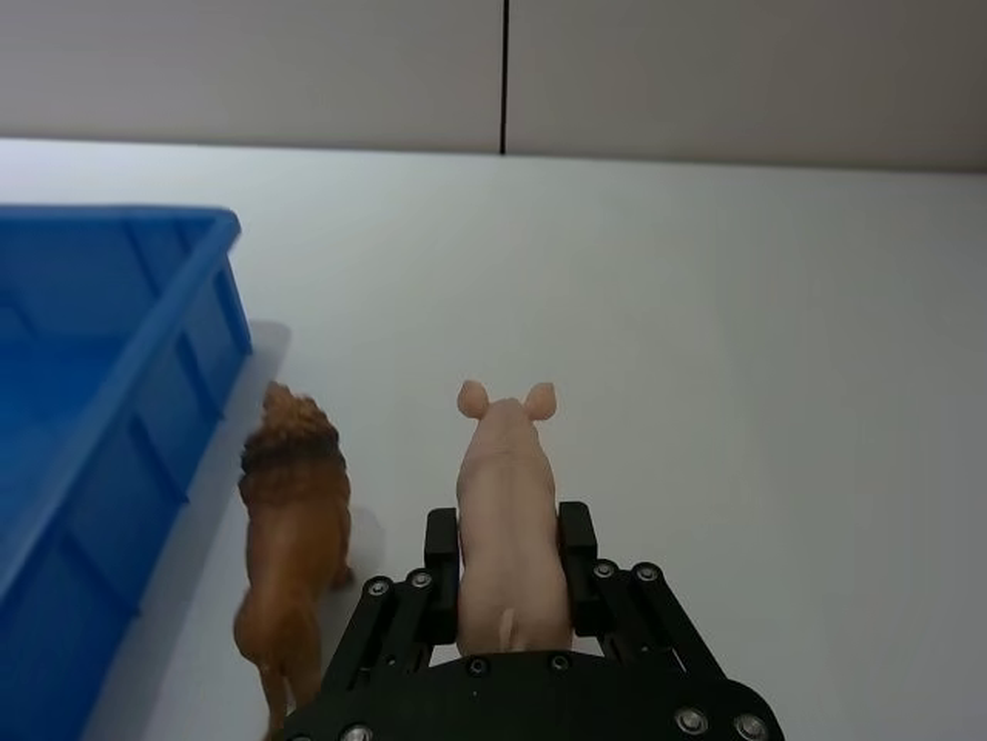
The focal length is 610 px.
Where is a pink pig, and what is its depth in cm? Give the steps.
Position in the image: (508, 448)
Endpoints: (460, 518), (556, 517)
Size in pixels = √((556 - 460)² + (518 - 517)²) = 96 px
Real size ≈ 2.5 cm
Distance from the camera = focal length · real size / size in pixels = 610 · 2.5 / 96 = 15.9 cm
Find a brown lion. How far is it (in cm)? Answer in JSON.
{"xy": [293, 510], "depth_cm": 18.2}
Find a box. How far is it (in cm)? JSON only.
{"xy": [93, 448], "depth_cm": 17.7}
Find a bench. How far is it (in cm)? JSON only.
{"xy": [741, 307], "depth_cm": 35.2}
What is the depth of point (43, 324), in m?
0.314
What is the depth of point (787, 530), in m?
0.242
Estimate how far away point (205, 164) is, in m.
0.485
